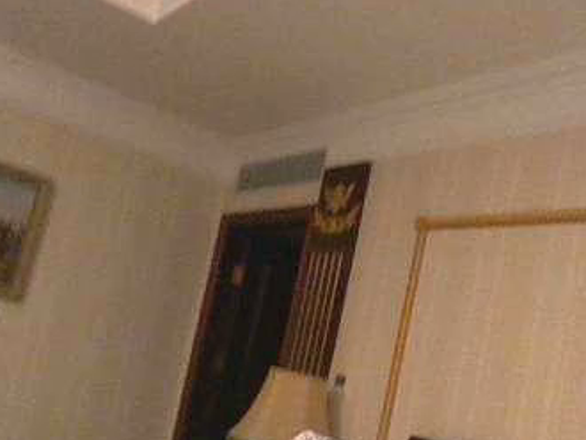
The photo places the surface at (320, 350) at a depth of 296 centimeters.
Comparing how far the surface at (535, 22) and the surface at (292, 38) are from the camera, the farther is the surface at (292, 38).
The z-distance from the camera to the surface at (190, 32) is 282 centimeters.
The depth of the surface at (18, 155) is 340 centimeters.
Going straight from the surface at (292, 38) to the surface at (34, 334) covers 190 centimeters.
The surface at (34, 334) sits 339 centimeters from the camera.
